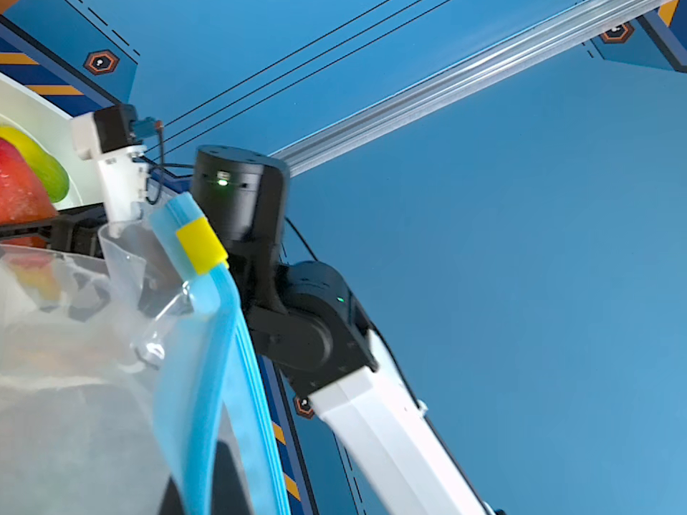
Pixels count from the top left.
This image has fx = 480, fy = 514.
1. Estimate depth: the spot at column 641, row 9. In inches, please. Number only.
34.4
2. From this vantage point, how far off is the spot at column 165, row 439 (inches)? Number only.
3.2
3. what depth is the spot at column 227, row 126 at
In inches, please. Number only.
31.4
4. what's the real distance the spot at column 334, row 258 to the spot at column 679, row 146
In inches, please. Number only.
20.8
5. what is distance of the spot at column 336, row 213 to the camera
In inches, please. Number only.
37.5
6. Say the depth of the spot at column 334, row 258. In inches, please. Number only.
37.0
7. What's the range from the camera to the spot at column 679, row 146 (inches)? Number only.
33.7
